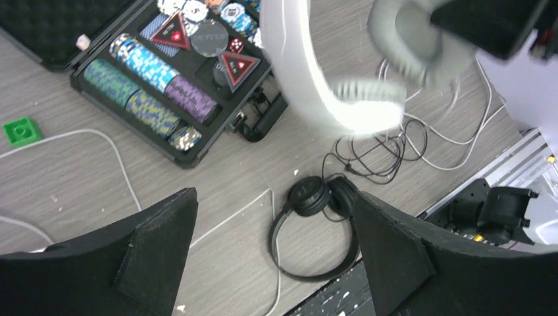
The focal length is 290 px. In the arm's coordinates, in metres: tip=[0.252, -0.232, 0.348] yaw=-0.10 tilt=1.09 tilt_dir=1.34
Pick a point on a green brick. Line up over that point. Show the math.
Green brick: pixel (22, 131)
Going straight down, the gripper lands at: (227, 209)
Offset right in the picture ≈ -0.293 m
Offset up in the picture ≈ 0.105 m
Picture right, in the arm's axes = (cos(yaw), sin(yaw)) = (cos(-0.10), sin(-0.10)) = (0.995, -0.100)
Picture up, in the arm's axes = (-sin(yaw), cos(yaw)) = (0.100, 0.995)
Move = offset right * picture right + offset up * picture up = -0.293 * (0.995, -0.100) + 0.105 * (0.100, 0.995) = (-0.281, 0.134) m
New position = tip + move = (0.252, -0.232) + (-0.281, 0.134) = (-0.029, -0.098) m
Length of the move = sqrt((-0.281)^2 + 0.134^2) = 0.311 m
Lined up to begin with (within 0.02 m)? 0.311 >= 0.02, so no
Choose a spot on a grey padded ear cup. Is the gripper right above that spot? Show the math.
Grey padded ear cup: pixel (431, 56)
Going straight down, the gripper lands at: (227, 209)
Offset right in the picture ≈ 0.174 m
Offset up in the picture ≈ 0.144 m
Picture right, in the arm's axes = (cos(yaw), sin(yaw)) = (cos(-0.10), sin(-0.10)) = (0.995, -0.100)
Picture up, in the arm's axes = (-sin(yaw), cos(yaw)) = (0.100, 0.995)
Move = offset right * picture right + offset up * picture up = 0.174 * (0.995, -0.100) + 0.144 * (0.100, 0.995) = (0.188, 0.126) m
New position = tip + move = (0.252, -0.232) + (0.188, 0.126) = (0.440, -0.106) m
Length of the move = sqrt(0.188^2 + 0.126^2) = 0.226 m
Lined up (within 0.02 m)? 0.226 >= 0.02, so no
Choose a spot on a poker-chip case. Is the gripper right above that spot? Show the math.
Poker-chip case: pixel (43, 26)
Going straight down, the gripper lands at: (227, 209)
Offset right in the picture ≈ -0.252 m
Offset up in the picture ≈ 0.230 m
Picture right, in the arm's axes = (cos(yaw), sin(yaw)) = (cos(-0.10), sin(-0.10)) = (0.995, -0.100)
Picture up, in the arm's axes = (-sin(yaw), cos(yaw)) = (0.100, 0.995)
Move = offset right * picture right + offset up * picture up = -0.252 * (0.995, -0.100) + 0.230 * (0.100, 0.995) = (-0.228, 0.254) m
New position = tip + move = (0.252, -0.232) + (-0.228, 0.254) = (0.024, 0.022) m
Length of the move = sqrt((-0.228)^2 + 0.254^2) = 0.341 m
Lined up (within 0.02 m)? 0.341 >= 0.02, so no
